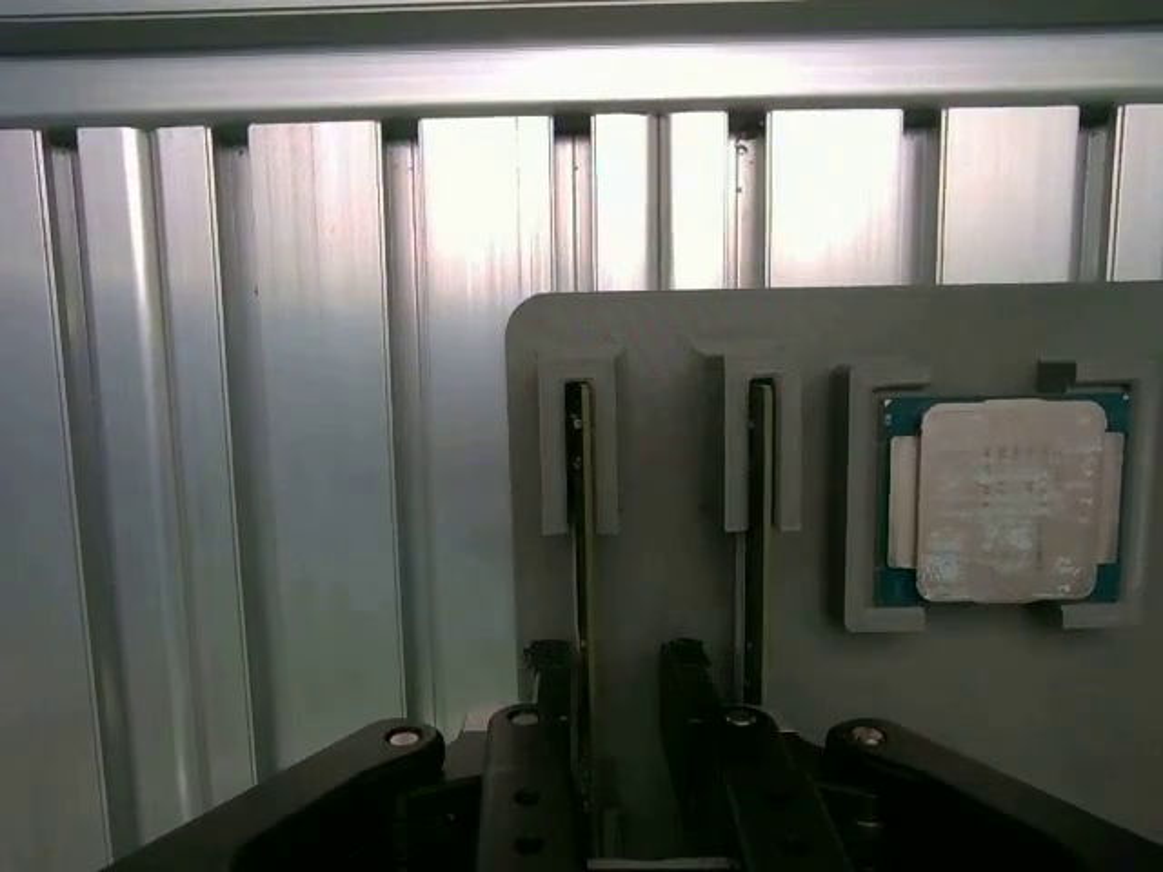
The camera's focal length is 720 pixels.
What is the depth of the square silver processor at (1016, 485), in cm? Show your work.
Physical size ≈ 4.2 cm
Endpoints: (1016, 400), (1016, 602)
Size in pixels = 602 - 400 = 202 px
Depth = focal length × physical size / size in pixels = 720 × 4.2 / 202 = 15.0 cm
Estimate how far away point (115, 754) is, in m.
0.183
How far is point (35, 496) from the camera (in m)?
0.177
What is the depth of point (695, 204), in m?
0.163
